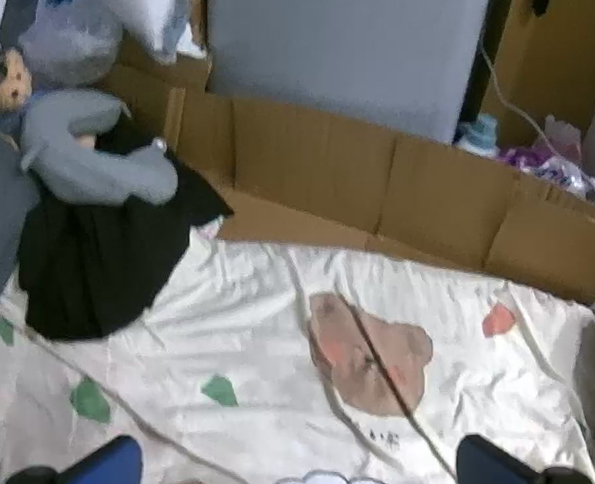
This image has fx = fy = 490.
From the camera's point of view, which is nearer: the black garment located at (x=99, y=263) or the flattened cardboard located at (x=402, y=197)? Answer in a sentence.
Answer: In the depth comparison of the black garment located at (x=99, y=263) and the flattened cardboard located at (x=402, y=197), the closer one is the black garment.
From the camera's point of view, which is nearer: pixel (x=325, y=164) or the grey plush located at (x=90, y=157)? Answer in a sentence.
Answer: In the depth comparison of pixel (x=325, y=164) and the grey plush located at (x=90, y=157), the closer one is the grey plush located at (x=90, y=157).
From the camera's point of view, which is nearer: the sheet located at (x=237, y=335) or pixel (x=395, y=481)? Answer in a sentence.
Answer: In the depth comparison of the sheet located at (x=237, y=335) and pixel (x=395, y=481), the closer one is pixel (x=395, y=481).
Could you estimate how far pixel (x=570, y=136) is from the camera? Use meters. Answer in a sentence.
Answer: Relative to the camera, pixel (x=570, y=136) sits at a depth of 0.769 m.
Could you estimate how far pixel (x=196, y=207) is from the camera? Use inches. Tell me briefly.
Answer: The range from the camera to pixel (x=196, y=207) is 31.8 in.
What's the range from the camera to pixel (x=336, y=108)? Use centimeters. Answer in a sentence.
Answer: From where the picture was taken, pixel (x=336, y=108) is about 80.1 cm away.
